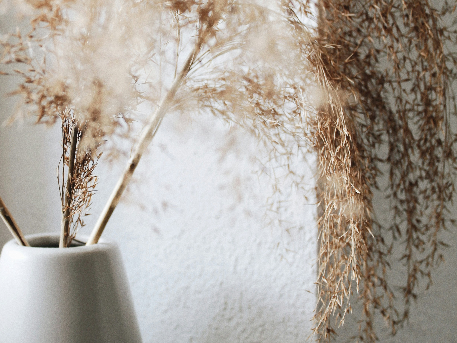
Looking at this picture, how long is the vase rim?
3.4 in
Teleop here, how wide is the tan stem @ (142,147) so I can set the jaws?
0.3 in
